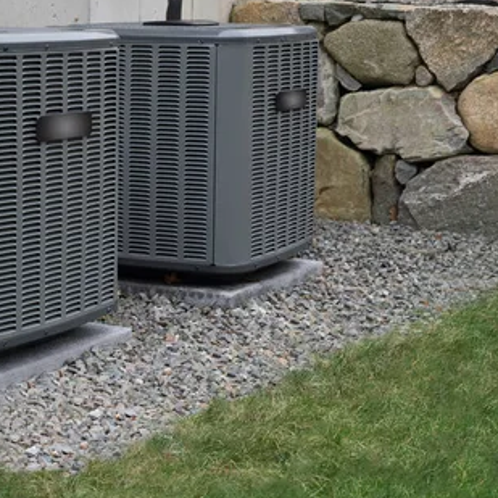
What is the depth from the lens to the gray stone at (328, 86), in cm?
719.5
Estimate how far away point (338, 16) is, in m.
7.15
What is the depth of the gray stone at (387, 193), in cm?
710.5
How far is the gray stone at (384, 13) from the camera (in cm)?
701.8
